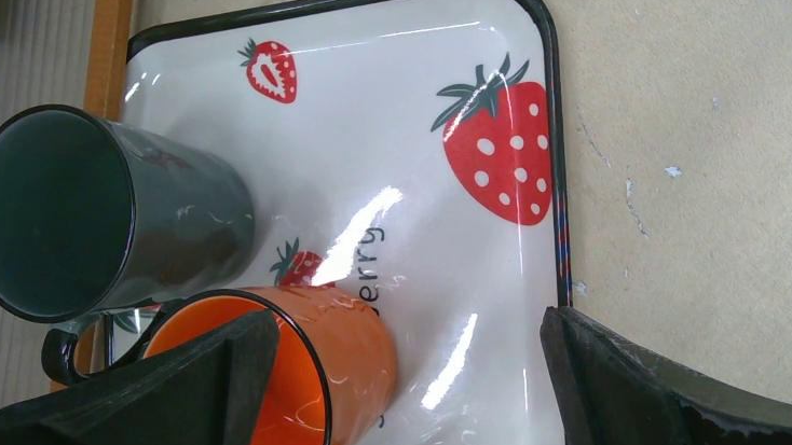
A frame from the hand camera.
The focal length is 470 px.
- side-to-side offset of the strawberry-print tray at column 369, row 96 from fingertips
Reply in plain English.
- The lateral move that lines the hand up with the strawberry-print tray is 1.1 inches to the left.
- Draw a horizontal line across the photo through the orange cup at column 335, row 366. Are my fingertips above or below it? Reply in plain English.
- In the photo, the fingertips are above the orange cup at column 335, row 366.
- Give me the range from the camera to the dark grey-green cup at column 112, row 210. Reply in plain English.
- From where the picture was taken, the dark grey-green cup at column 112, row 210 is about 10.2 inches away.
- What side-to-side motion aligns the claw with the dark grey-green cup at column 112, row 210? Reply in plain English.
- The arm's lateral step to align the jaws with the dark grey-green cup at column 112, row 210 is 6.9 inches to the left.
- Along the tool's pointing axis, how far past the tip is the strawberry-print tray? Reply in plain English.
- Counting only the direction the gripper points, the strawberry-print tray is ahead of the jaw tips by 5.8 inches.
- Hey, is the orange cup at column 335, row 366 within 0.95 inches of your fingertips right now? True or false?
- False.
